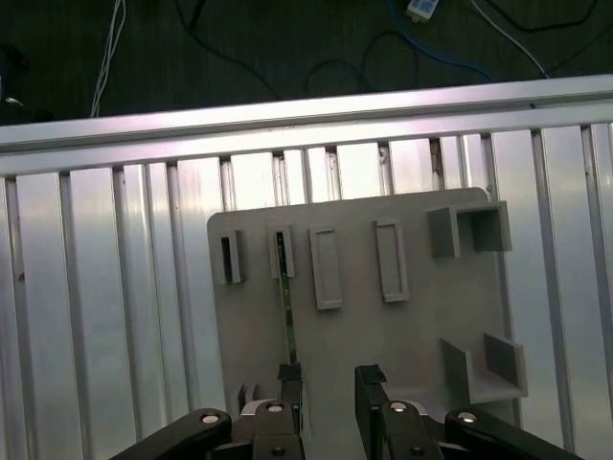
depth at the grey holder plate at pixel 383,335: 10.8 in.
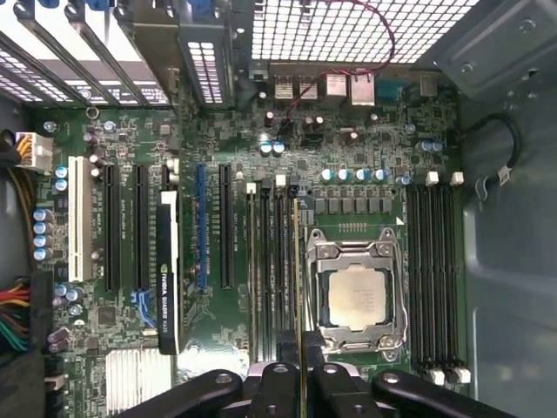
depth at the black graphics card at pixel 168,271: 7.2 in.
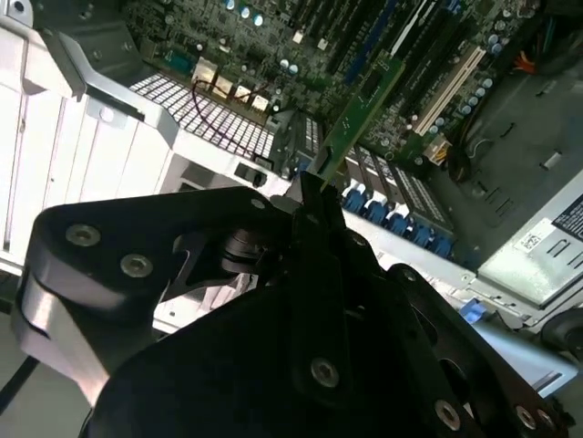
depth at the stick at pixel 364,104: 6.3 in.
